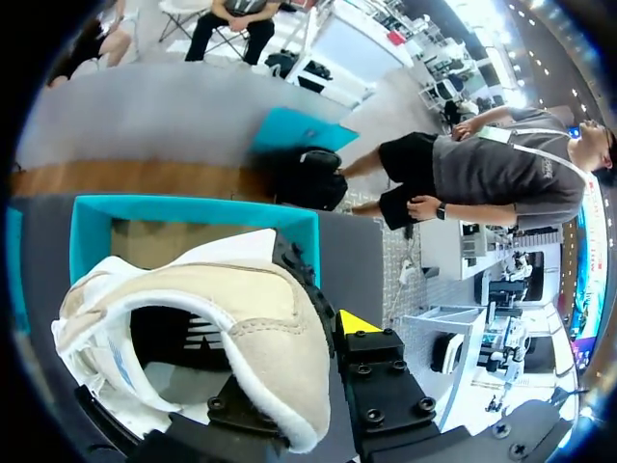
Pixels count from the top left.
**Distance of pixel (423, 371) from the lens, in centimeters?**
205cm.

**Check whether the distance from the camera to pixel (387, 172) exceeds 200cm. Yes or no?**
No.

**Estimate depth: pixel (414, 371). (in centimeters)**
192cm.

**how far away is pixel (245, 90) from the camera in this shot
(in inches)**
20in.

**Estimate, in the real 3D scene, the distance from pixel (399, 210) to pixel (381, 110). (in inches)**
79in.

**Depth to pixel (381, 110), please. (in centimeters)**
216cm.

